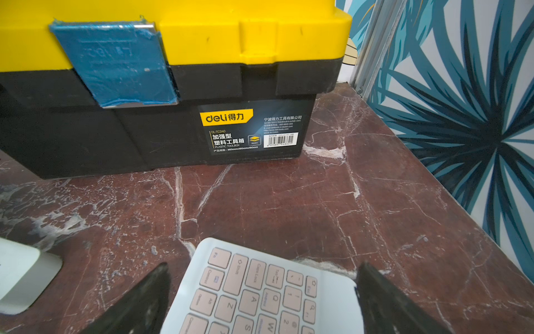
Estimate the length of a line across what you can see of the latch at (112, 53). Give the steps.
Real span: about 6.0 cm
Edge pixels: (111, 22), (115, 107)
Span in pixels = sqrt((115 - 111)^2 + (107 - 22)^2) = 85 px
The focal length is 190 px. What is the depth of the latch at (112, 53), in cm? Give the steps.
Distance from the camera = focal length * real span / span in pixels = 190 * 6.0 / 85 = 13.4 cm
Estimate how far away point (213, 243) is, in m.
0.18
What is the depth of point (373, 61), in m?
0.41
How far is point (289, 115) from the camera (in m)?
0.20
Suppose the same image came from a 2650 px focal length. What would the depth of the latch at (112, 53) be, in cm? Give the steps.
Distance from the camera = focal length * real span / span in pixels = 2650 * 6.0 / 85 = 187.1 cm
